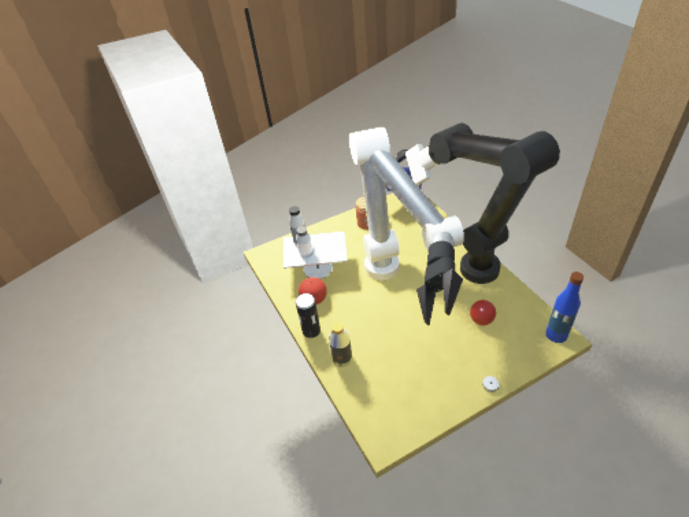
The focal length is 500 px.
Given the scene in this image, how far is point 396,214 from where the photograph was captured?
177.9 cm

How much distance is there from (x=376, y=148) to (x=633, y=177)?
1.608 meters

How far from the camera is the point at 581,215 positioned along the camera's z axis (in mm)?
2691

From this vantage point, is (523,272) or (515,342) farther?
(523,272)

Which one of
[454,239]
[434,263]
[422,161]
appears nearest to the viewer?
[434,263]

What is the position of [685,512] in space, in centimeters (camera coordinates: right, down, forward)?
(131.0, 97.2, 180.5)

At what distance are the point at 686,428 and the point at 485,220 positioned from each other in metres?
1.531

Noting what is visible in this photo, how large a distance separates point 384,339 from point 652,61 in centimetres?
167.9

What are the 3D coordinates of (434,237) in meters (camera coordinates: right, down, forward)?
(0.237, -0.054, 1.305)

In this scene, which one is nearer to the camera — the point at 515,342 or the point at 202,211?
the point at 515,342

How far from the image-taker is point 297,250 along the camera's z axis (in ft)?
5.089

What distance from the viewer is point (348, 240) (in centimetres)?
170.0

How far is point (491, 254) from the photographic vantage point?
4.782 feet

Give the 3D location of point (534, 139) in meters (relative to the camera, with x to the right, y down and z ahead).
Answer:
(0.438, -0.274, 1.144)

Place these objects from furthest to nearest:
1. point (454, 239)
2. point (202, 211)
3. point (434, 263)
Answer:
point (202, 211)
point (454, 239)
point (434, 263)

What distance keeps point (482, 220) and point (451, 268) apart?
0.810 ft

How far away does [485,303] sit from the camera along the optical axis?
4.466 feet

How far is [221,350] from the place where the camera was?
101.57 inches

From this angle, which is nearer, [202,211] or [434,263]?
[434,263]

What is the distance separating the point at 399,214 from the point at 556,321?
69.5 cm

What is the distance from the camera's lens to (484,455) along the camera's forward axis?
2.046 metres

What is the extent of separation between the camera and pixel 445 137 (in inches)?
58.02

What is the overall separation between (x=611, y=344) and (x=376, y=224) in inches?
63.93
